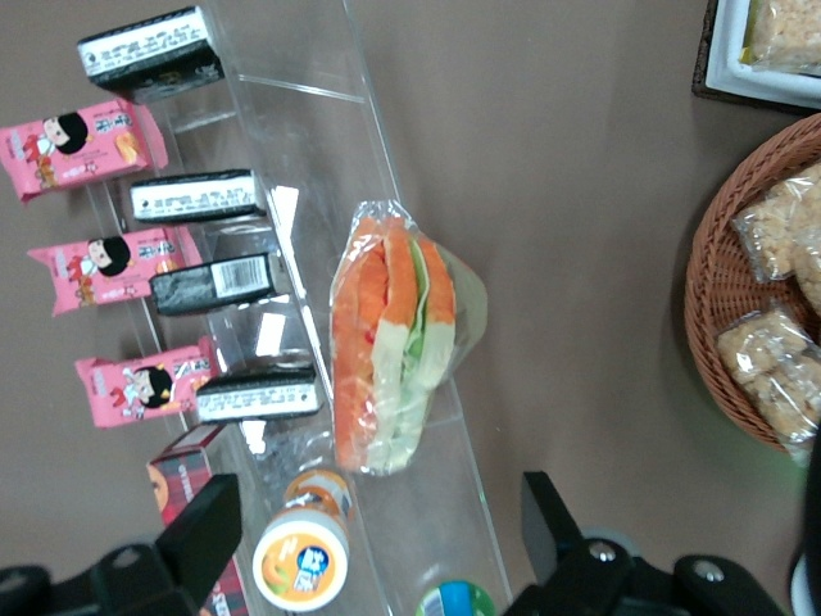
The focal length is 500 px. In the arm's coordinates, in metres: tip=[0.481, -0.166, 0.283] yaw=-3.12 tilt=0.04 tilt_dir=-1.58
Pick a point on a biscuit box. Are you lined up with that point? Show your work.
Biscuit box: at (181, 474)
Where the gripper would land: (396, 407)
Gap right in the picture: about -0.154 m
Gap up in the picture: about -0.073 m
Picture right, in the arm's axes = (cos(yaw), sin(yaw)) = (cos(-3.12), sin(-3.12)) = (-1.000, -0.022)
Picture up, in the arm's axes = (-sin(yaw), cos(yaw)) = (0.022, -1.000)
Move = gap right * picture right + gap up * picture up = -0.154 * (-1.000, -0.022) + (-0.073) * (0.022, -1.000) = (0.152, 0.076) m
Goal = tip + move = (0.481, -0.166) + (0.152, 0.076) = (0.633, -0.090) m
Length of the move = sqrt(0.152^2 + 0.076^2) = 0.170 m
Lined up (within 0.02 m)? 0.170 >= 0.02, so no
